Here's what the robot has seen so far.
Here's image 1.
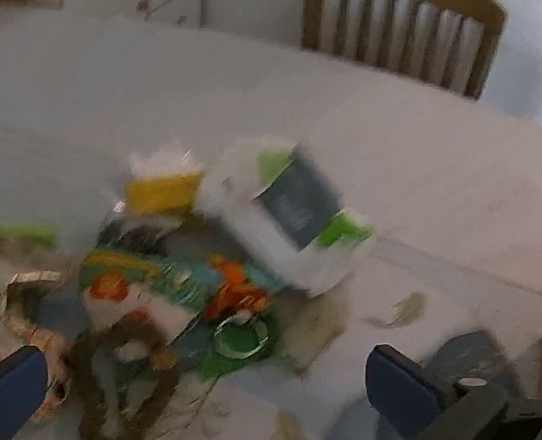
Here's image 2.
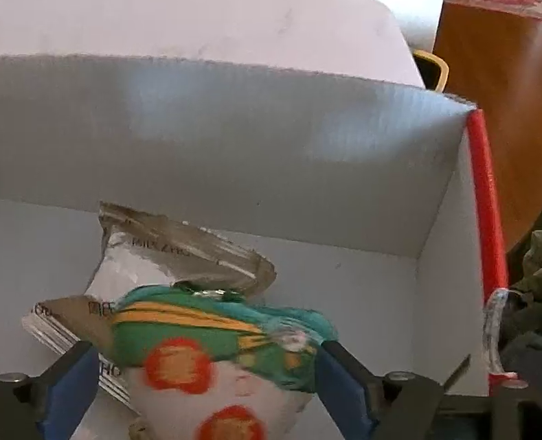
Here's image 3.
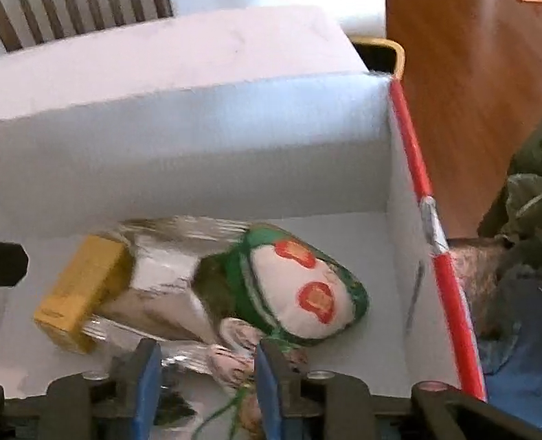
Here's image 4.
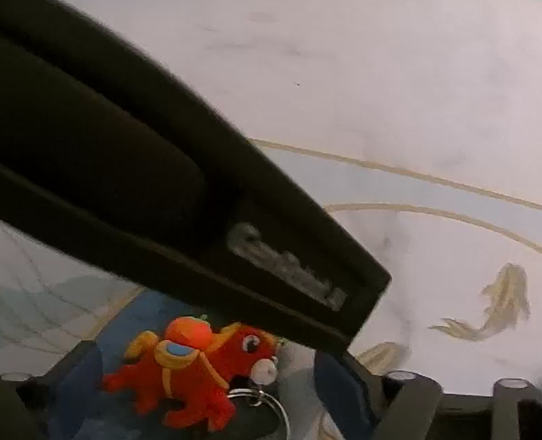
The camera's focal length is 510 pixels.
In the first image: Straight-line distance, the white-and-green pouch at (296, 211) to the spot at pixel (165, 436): 15.5 centimeters.
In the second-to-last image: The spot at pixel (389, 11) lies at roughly 207.0 centimeters from the camera.
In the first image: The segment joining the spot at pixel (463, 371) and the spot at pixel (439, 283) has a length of 7.6 centimeters.
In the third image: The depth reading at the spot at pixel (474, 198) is 134.8 centimeters.
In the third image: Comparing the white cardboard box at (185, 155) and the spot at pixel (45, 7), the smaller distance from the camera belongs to the white cardboard box at (185, 155).
